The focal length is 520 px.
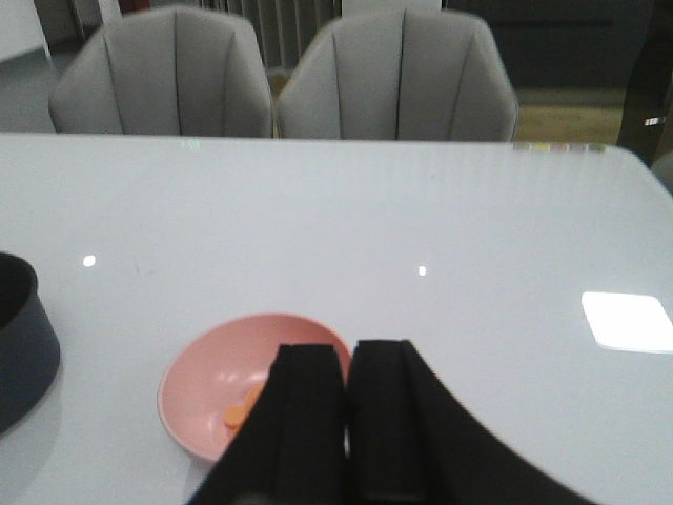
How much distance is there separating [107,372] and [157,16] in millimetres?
954

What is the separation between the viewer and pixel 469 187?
2.356 feet

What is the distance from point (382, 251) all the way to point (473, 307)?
129 mm

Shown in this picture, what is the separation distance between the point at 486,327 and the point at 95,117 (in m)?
0.997

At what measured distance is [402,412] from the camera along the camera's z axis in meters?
0.091

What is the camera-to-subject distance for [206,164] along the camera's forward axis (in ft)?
2.683

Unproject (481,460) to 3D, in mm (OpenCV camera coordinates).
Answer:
(21, 31, 73)

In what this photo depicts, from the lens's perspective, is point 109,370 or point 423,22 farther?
point 423,22

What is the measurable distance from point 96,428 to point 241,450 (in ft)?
1.266

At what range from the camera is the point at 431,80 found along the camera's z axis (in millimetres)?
1088

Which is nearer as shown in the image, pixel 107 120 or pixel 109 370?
pixel 109 370

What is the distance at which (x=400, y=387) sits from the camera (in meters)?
0.099

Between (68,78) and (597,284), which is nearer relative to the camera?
(597,284)

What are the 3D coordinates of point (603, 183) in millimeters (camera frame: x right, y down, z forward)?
(369, -78, 714)

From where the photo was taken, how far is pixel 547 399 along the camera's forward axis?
1.363 feet

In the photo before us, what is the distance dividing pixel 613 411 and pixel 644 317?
0.131 meters

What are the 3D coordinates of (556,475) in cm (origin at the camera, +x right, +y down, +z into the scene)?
(15.5, 16.3, 36.2)

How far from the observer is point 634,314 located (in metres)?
0.497

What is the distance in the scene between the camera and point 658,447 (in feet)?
1.237

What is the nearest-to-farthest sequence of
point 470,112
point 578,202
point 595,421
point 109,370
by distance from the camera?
point 595,421 < point 109,370 < point 578,202 < point 470,112

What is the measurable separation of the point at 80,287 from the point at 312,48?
74.6cm

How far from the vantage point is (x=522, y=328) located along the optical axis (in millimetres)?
483

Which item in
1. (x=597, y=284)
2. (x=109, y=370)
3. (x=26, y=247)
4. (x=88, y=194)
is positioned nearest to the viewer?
(x=109, y=370)
